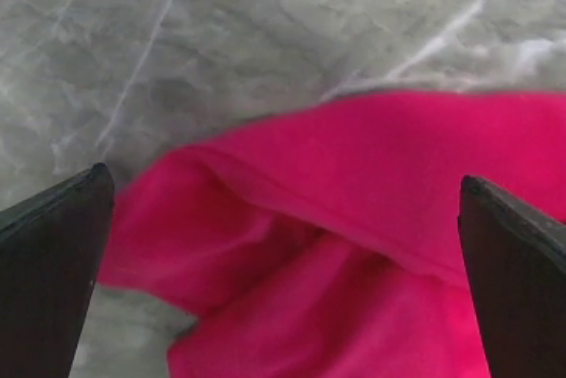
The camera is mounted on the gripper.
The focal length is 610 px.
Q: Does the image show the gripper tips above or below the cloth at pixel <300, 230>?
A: above
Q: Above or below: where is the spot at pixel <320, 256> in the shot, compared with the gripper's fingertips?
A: below
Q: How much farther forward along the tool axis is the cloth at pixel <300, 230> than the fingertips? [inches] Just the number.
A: 0.4
